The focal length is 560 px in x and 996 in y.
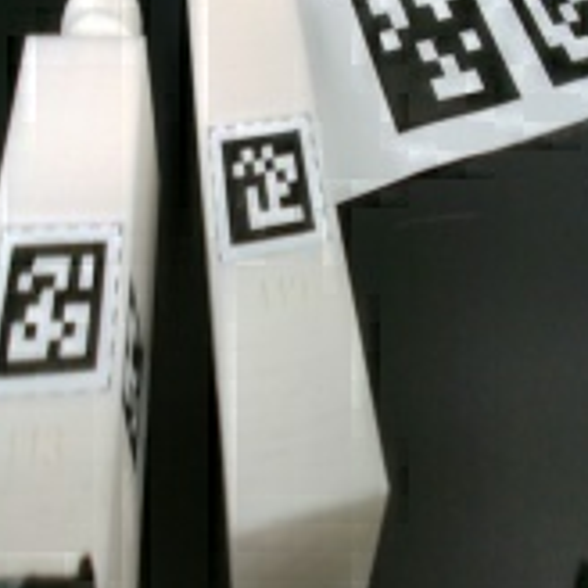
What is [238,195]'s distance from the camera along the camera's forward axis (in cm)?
13.5

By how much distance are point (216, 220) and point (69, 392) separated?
39 mm

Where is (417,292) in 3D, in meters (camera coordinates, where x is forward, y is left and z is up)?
(0.167, -0.037, 0.000)

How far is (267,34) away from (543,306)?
9.2 cm

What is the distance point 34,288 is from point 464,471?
0.346 feet

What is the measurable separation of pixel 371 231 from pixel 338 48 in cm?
5.1

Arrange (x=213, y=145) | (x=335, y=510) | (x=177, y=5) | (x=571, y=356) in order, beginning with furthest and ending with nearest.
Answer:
(x=177, y=5), (x=571, y=356), (x=213, y=145), (x=335, y=510)

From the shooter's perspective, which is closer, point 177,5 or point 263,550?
point 263,550

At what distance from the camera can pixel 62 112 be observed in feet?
0.461

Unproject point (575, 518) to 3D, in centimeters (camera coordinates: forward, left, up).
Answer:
(14.3, -7.1, -3.2)

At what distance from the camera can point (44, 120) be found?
13.9 centimetres

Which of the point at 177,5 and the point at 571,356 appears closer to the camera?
the point at 571,356

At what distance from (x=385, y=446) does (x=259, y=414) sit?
0.157ft

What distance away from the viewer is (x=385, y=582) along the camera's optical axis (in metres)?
0.134

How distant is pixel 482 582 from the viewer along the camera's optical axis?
135 millimetres

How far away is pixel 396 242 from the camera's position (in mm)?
174

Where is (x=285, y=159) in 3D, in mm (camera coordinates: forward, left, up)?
(140, 2, 19)

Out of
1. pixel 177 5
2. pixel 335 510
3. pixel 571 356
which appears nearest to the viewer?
pixel 335 510

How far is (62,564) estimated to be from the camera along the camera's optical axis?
0.098 meters

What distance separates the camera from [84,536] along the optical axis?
0.329 feet

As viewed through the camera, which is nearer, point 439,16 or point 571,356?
point 571,356

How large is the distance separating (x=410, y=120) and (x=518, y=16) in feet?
0.198

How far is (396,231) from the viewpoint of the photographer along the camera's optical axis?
0.176 m
